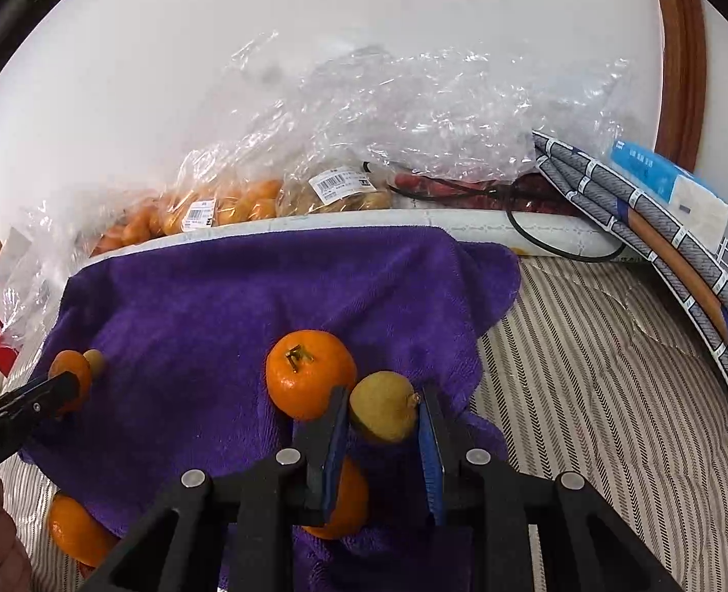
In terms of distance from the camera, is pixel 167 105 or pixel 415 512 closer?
pixel 415 512

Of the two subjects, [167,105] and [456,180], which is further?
[167,105]

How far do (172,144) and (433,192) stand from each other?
0.353m

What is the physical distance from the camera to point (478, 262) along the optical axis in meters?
0.192

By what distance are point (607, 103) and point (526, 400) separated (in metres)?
0.390

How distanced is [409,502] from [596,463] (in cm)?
9.8

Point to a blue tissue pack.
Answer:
(668,189)

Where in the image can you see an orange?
(73, 529)

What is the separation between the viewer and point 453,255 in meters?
0.177

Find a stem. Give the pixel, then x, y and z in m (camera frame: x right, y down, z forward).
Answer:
(297, 359), at (-0.028, 0.026, 0.130)

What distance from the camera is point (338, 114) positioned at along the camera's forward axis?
0.960 ft

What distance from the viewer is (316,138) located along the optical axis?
0.302 m

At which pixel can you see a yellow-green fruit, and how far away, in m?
(384, 405), 0.101 m

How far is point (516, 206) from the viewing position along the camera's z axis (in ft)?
0.756

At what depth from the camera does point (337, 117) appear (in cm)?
29.3

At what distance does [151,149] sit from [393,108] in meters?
0.341

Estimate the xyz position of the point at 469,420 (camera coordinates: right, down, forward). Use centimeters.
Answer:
(3.8, 4.5, 10.3)

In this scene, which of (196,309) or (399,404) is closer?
(399,404)

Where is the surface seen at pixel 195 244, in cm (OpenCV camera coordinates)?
(-14.1, -4.4, 23.3)

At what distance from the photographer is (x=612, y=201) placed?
0.554ft

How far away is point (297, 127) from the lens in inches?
12.16
